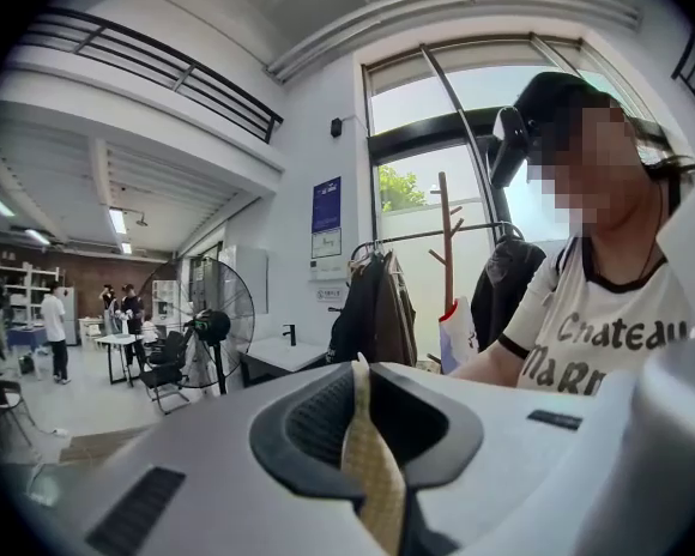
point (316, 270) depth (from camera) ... 5 ft
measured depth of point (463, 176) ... 4 ft
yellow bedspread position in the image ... not found
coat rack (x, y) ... (445, 261)
